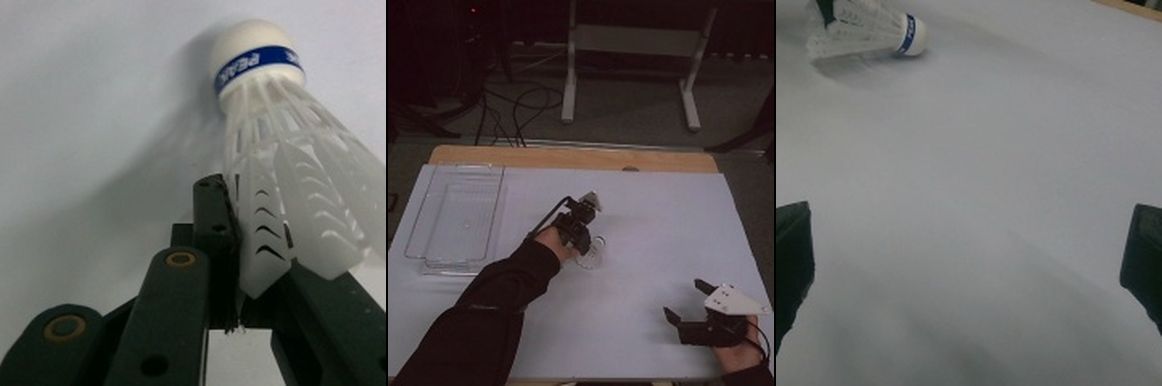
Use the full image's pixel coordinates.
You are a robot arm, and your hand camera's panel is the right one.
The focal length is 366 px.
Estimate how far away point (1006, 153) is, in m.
0.202
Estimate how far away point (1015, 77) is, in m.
0.254
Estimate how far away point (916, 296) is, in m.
0.143
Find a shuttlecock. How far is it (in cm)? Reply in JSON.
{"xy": [864, 32], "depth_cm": 24.0}
